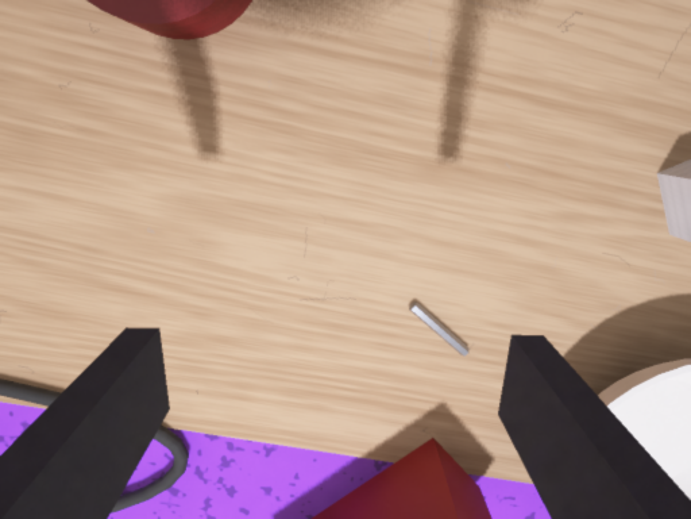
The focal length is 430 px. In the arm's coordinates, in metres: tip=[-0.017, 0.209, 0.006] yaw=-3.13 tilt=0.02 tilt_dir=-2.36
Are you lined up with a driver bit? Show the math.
Driver bit: pixel (439, 329)
Spot straight below the gripper: (335, 248)
Error right in the picture ≈ 0.045 m
Error up in the picture ≈ -0.034 m
Picture right, in the arm's axes = (cos(yaw), sin(yaw)) = (cos(-3.13), sin(-3.13)) = (-1.000, -0.012)
Picture up, in the arm's axes = (-sin(yaw), cos(yaw)) = (0.012, -1.000)
Move = error right × picture right + error up × picture up = 0.045 × (-1.000, -0.012) + (-0.034) × (0.012, -1.000) = (-0.045, 0.033) m
Goal = tip + move = (-0.017, 0.209) + (-0.045, 0.033) = (-0.062, 0.242) m
Length of the move = √((-0.045)² + 0.033²) = 0.056 m
Lined up (within 0.02 m)? 0.056 ≥ 0.02, so no
